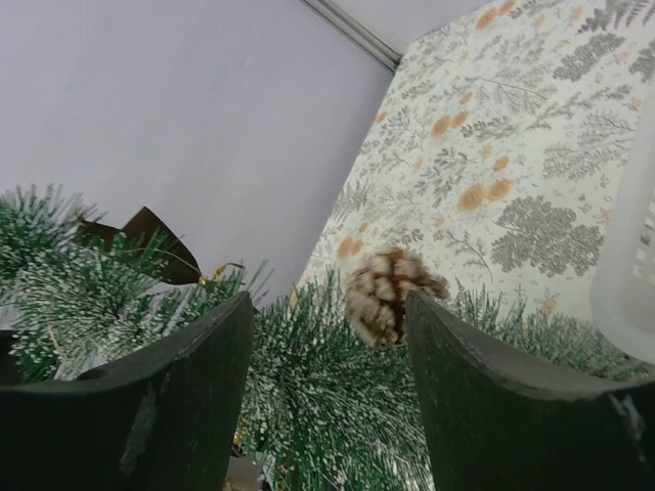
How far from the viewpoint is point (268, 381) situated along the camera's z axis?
7.63 inches

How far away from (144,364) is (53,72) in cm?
82.5

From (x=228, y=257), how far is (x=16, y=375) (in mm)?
455

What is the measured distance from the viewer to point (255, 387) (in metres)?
0.19

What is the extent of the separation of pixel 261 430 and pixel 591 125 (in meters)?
0.43

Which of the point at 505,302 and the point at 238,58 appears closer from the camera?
the point at 505,302

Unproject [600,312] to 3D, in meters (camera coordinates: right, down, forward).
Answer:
(0.158, 0.037, 0.234)

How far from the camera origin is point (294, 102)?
34.13 inches

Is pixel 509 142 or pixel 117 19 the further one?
pixel 117 19

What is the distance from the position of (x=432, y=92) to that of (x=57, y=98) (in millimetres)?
662

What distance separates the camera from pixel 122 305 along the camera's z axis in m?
0.18

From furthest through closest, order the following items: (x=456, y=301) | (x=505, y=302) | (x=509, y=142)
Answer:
(x=509, y=142)
(x=456, y=301)
(x=505, y=302)

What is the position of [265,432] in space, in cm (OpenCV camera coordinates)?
(-3.2, 8.9, 19.4)

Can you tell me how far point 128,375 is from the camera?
0.238 feet

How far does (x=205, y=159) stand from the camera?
2.663 ft

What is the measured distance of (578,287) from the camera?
1.164 feet

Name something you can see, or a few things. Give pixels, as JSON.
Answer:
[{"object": "small pine cone", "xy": [391, 295]}]

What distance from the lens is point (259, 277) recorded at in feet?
2.95
